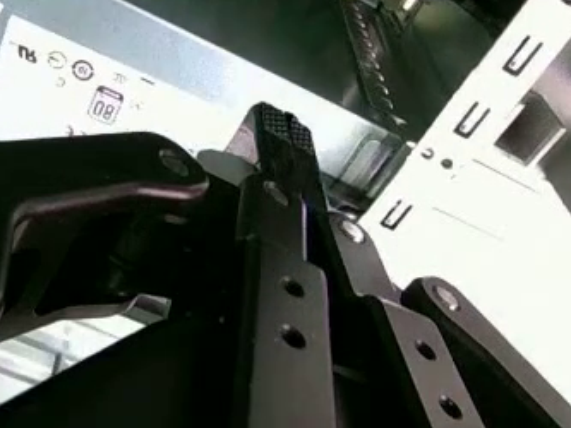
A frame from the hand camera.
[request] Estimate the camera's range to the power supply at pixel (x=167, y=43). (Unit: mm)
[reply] The power supply at pixel (x=167, y=43) has a depth from the camera of 198 millimeters.
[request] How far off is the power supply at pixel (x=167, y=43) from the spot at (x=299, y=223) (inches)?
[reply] A string stretched from the spot at (x=299, y=223) to the power supply at pixel (x=167, y=43) would measure 4.0 inches.
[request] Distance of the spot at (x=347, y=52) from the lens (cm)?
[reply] Measured from the camera, the spot at (x=347, y=52) is 25.9 centimeters away.
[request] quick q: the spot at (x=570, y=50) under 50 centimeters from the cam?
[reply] yep
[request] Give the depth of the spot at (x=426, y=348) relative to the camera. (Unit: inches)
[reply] The spot at (x=426, y=348) is at a depth of 3.9 inches.
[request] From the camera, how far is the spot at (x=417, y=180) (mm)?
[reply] Looking through the camera, the spot at (x=417, y=180) is about 208 millimeters away.
